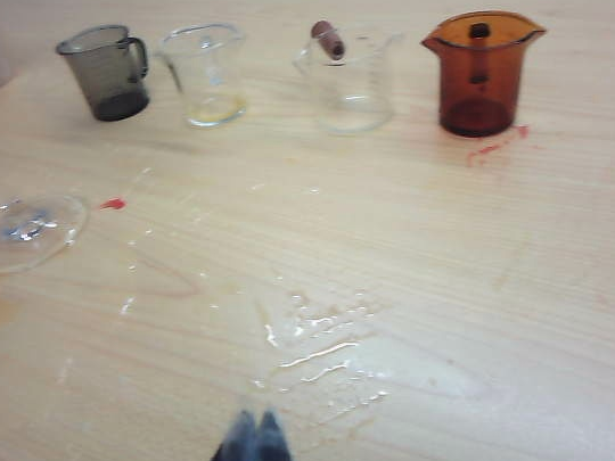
### Could you estimate how far the spot at (5, 398) is from the camera?
Options: 123 mm | 245 mm
245 mm

### Please verify whether the lens is less than 300 mm from the spot at (133, 83).
Options: No | Yes
No

### Please tell me whether the spot at (259, 237) or the spot at (328, 317) is farther from the camera.
Options: the spot at (328, 317) | the spot at (259, 237)
the spot at (259, 237)

### Please determine whether the spot at (64, 430) is closer to the camera than the spot at (232, 455).
Options: No | Yes
No

